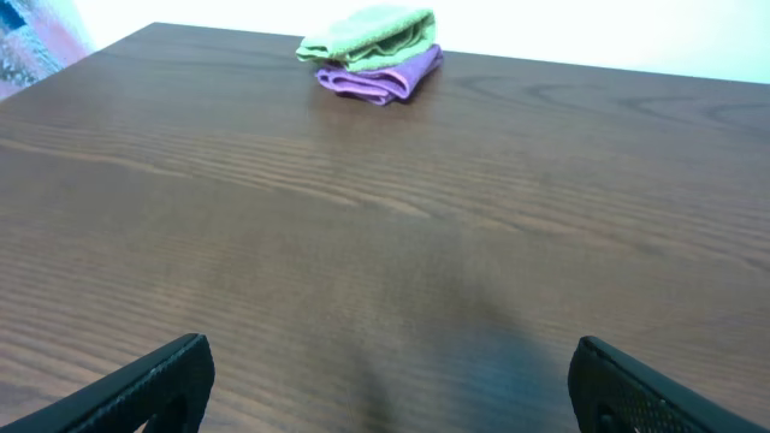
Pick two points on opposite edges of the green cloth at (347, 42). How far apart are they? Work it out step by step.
Actual size ≈ 16.9 cm
Edges: (296, 53), (434, 25)
Size in pixels = √((434 - 296)² + (53 - 25)²) = 141 px
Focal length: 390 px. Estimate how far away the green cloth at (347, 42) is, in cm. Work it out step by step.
Depth = focal length × actual size / size in pixels = 390 × 16.9 / 141 = 46.7 cm
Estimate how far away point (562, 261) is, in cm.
29.3
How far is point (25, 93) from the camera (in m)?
0.470
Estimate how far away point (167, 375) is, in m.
0.077
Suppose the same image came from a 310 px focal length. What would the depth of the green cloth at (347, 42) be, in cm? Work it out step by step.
Depth = focal length × actual size / size in pixels = 310 × 16.9 / 141 = 37.2 cm
